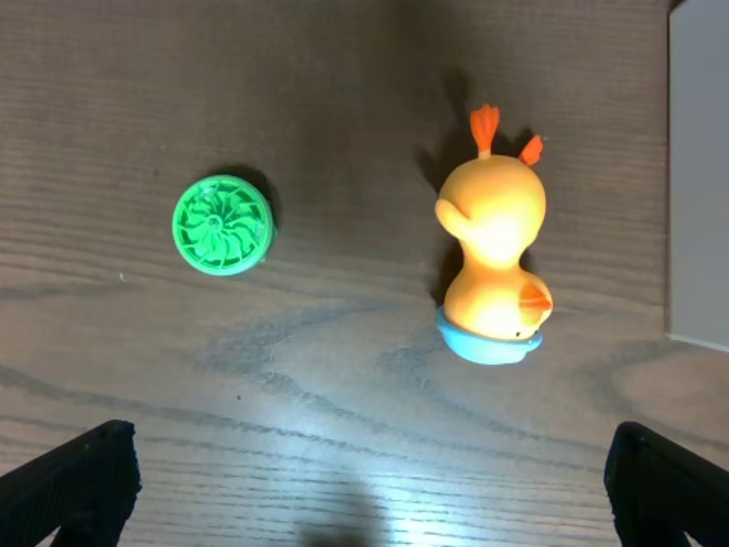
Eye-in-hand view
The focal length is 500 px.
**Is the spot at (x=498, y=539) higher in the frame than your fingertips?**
No.

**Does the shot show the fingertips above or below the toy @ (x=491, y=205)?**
Below.

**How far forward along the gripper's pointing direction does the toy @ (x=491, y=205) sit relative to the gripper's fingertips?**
6.0 inches.

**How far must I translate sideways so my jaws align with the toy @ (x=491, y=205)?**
Right: 2.3 inches.

